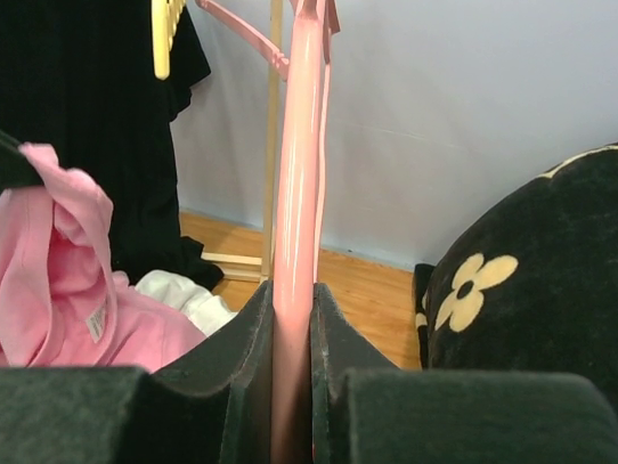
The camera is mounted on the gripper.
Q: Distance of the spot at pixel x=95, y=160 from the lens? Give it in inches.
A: 23.2 in.
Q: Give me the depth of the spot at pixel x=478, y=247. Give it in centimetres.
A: 50.7 cm.
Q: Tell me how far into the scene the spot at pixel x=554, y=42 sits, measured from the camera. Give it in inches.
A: 23.0 in.
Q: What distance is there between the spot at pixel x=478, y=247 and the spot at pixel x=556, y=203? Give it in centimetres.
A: 9.4 cm.
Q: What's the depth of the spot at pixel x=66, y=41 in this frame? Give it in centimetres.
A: 52.0 cm.
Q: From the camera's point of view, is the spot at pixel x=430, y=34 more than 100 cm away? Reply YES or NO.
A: NO.
